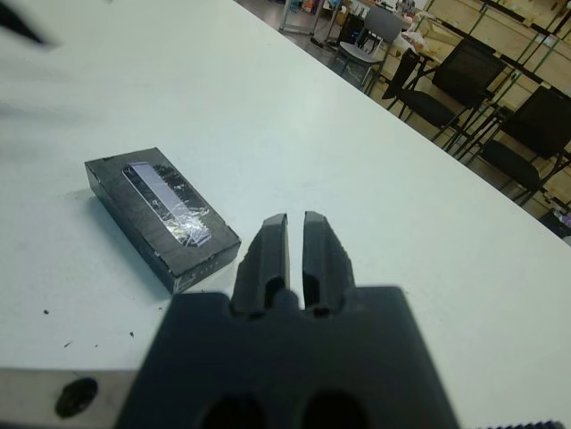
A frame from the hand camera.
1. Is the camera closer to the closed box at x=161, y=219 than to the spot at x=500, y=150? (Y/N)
Y
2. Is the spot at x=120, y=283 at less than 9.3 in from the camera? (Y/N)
Y
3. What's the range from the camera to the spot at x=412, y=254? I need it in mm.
302 mm
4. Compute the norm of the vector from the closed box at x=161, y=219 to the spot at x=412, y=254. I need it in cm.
25.8 cm
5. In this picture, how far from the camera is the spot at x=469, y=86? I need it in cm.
206.5 cm
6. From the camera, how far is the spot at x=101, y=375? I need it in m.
0.136 m
